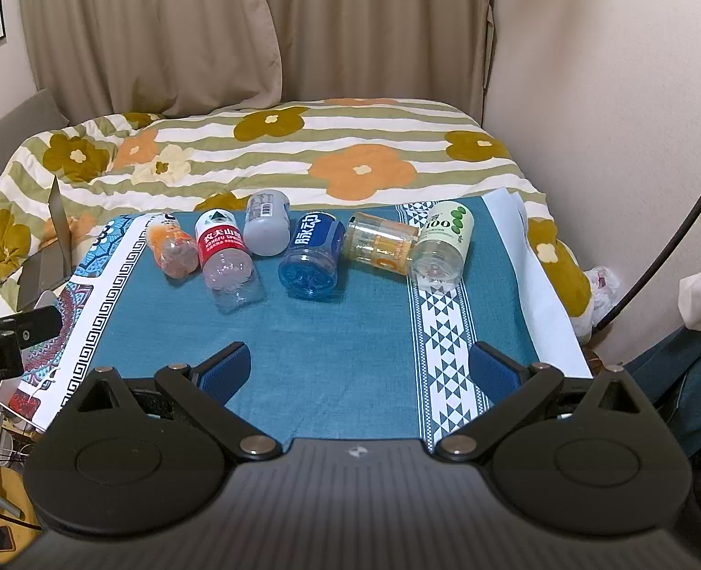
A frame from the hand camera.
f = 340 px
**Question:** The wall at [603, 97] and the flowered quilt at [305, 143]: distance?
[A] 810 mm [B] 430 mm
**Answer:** [A]

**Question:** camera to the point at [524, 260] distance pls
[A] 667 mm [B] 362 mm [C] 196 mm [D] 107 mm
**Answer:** [B]

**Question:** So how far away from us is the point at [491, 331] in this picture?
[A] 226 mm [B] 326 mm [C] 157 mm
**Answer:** [B]

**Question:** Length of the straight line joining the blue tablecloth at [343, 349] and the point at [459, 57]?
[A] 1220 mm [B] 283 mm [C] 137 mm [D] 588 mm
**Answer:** [A]

